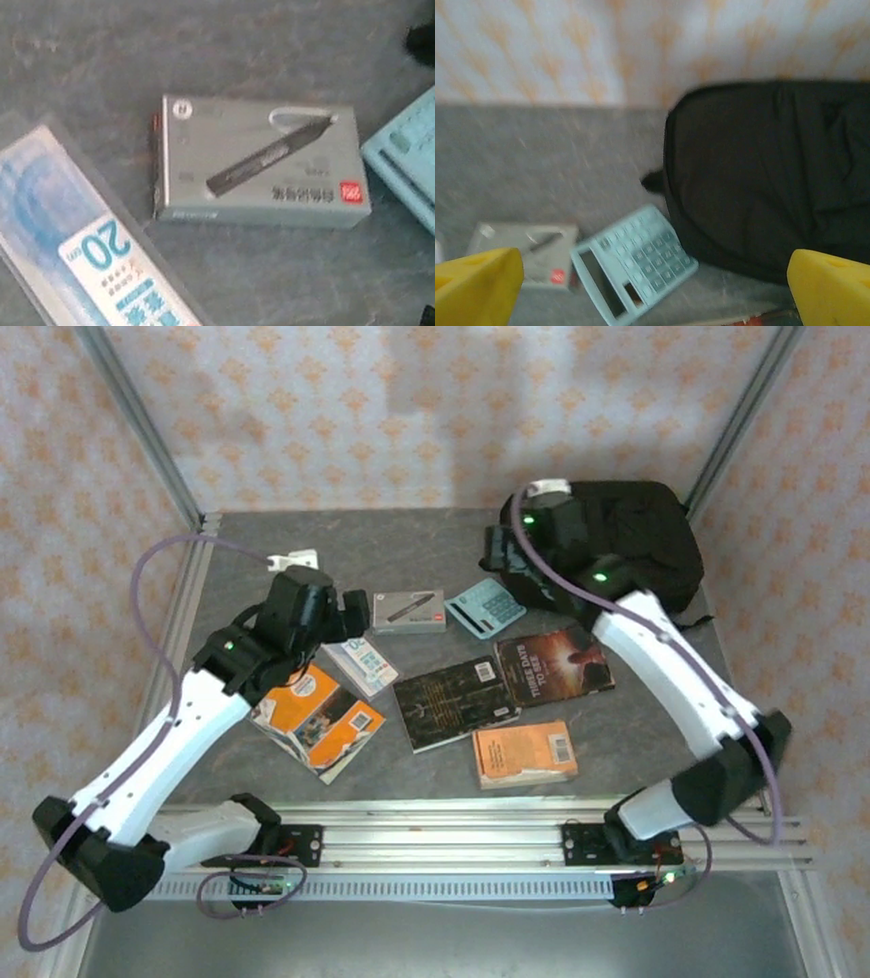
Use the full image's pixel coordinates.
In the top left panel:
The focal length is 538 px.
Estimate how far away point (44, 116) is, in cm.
40.6
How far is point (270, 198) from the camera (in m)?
0.364
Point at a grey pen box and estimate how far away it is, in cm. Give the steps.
Position in the image: (259, 161)
Edge pixels: (156, 156), (363, 165)
Span in the image = √((363 − 156)² + (165 − 156)²) = 207 px
Physical span ≈ 15.0 cm
Distance = focal length × physical span / span in the image = 538 × 15.0 / 207 = 39.0 cm
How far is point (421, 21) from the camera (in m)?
0.507
